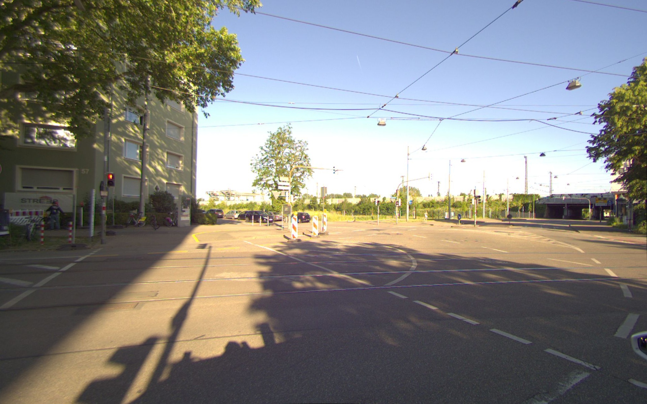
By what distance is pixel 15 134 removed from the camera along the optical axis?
21.6m

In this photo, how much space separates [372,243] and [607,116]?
28.8 meters

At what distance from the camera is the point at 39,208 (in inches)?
755

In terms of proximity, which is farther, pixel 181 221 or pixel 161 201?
pixel 161 201

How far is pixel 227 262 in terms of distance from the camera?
9040 millimetres

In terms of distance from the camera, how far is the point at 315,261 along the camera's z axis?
373 inches

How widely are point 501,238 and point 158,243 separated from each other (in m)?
16.3

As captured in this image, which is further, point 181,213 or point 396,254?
point 181,213

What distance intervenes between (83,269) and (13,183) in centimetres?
2026

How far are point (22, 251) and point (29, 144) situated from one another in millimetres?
15338

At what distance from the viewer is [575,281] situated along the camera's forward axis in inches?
286

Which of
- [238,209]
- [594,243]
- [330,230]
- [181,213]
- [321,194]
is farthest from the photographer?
[238,209]

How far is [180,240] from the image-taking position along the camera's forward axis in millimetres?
15417

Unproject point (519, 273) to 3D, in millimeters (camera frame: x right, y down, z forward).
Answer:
(4682, 1605, 8036)

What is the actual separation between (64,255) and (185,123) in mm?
28079

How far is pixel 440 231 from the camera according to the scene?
20.6 metres

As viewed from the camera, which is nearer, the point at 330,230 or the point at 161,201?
the point at 330,230

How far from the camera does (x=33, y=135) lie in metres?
22.3

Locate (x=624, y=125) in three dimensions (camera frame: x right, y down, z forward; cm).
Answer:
(2548, -646, 2829)

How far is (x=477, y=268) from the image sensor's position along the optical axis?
345 inches

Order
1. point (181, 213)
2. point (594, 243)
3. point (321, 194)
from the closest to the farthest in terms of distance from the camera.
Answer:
1. point (594, 243)
2. point (321, 194)
3. point (181, 213)

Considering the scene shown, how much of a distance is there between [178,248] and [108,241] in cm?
431

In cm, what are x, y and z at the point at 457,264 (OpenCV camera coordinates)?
(369, 161, 934)
